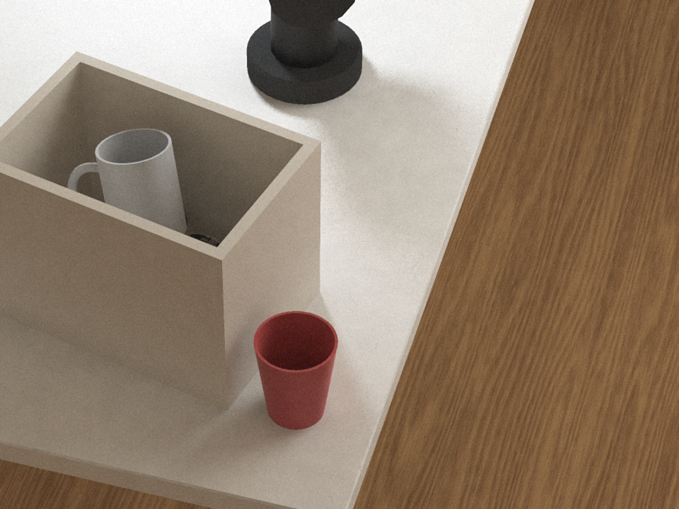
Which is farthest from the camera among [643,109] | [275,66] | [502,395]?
[643,109]

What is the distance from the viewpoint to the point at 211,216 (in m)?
2.40

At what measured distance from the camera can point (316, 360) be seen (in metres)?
2.28

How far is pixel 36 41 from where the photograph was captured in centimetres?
271.8

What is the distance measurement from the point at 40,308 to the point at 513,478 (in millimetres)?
1045

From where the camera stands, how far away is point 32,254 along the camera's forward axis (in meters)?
2.28

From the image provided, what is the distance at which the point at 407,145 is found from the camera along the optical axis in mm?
2588

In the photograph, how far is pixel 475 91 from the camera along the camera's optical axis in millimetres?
2659

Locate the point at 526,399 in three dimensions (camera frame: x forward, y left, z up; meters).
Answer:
(3.282, -0.280, -0.217)

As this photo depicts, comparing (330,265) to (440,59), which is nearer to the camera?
(330,265)

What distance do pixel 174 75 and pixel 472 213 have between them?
1002 mm

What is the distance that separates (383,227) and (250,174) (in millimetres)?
224

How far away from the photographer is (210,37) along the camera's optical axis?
2.73 m

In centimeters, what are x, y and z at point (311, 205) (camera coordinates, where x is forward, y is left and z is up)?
(229.9, 2.9, 5.1)

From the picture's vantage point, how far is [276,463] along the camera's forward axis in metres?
2.24

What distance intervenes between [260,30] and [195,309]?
1.917 feet

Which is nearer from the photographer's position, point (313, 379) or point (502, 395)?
point (313, 379)
